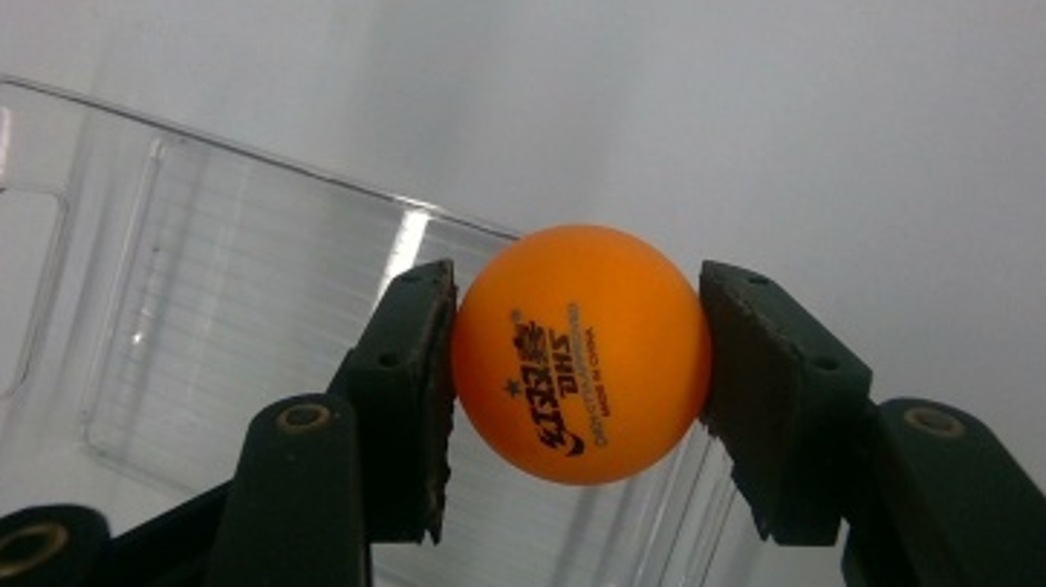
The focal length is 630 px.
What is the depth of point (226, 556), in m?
0.05
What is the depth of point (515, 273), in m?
0.08
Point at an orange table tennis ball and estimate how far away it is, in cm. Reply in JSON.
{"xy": [579, 339], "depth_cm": 7.5}
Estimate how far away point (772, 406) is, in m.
0.07
